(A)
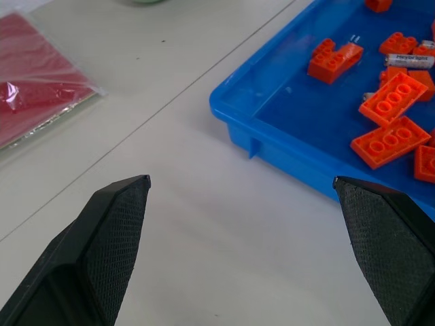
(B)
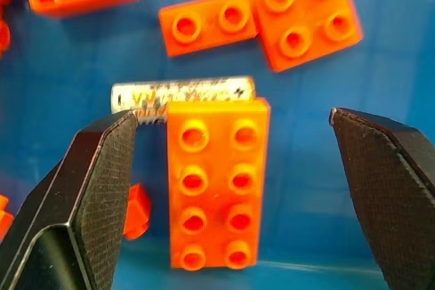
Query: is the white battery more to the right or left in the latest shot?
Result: left
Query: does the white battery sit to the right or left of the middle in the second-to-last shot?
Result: right
